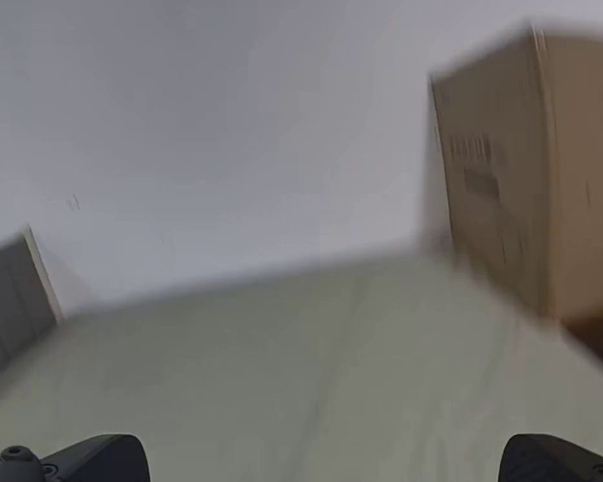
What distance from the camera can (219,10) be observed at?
98.3 centimetres

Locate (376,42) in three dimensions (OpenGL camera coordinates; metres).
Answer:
(0.216, 0.602, -0.992)

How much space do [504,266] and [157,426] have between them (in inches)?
31.21

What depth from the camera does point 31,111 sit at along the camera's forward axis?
108.8 centimetres

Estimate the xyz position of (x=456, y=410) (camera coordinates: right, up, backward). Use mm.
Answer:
(220, -237, -449)

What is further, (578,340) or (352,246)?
(352,246)

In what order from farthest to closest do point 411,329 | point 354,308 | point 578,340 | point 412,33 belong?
point 412,33
point 354,308
point 411,329
point 578,340

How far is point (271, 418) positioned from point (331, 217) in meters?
0.731

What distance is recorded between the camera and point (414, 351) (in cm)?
61.2

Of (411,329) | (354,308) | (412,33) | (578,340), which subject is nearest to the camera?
(578,340)

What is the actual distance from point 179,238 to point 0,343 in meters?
0.728

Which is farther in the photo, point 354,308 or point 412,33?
point 412,33

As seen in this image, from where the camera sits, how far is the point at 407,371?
1.856 ft

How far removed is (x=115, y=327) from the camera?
1.053m

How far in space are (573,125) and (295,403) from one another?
2.097 feet

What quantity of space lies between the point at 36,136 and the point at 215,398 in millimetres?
1198

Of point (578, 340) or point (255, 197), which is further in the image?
point (255, 197)

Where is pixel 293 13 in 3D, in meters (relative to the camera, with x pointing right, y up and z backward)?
(-0.030, 0.690, -0.979)

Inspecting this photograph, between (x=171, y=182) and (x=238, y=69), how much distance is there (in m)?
0.417

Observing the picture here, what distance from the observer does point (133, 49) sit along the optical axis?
102.5 cm

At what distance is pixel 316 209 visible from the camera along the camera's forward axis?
3.767 ft

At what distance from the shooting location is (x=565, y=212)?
500mm

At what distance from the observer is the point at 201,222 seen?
1177 millimetres
